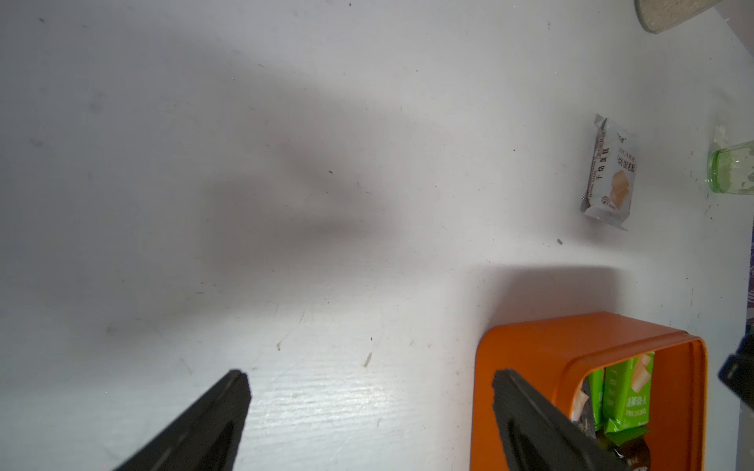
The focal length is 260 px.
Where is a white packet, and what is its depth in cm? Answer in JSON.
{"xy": [606, 205], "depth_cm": 22.7}
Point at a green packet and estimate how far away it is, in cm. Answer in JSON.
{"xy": [629, 375], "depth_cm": 21.0}
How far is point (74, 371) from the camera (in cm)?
10.2
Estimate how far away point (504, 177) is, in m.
0.195
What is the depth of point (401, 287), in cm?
16.0
